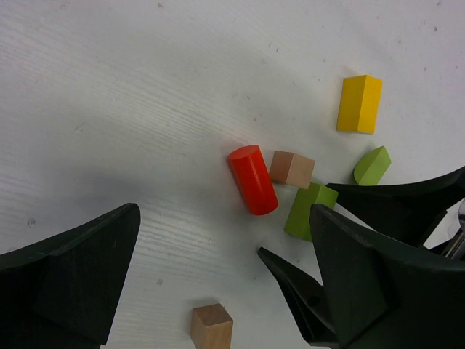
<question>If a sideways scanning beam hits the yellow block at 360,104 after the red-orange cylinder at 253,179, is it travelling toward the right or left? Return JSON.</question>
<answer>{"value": "right"}</answer>
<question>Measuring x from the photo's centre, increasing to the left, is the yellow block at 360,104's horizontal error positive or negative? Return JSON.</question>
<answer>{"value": "negative"}</answer>
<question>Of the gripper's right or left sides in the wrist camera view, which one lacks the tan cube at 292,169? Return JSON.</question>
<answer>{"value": "left"}</answer>
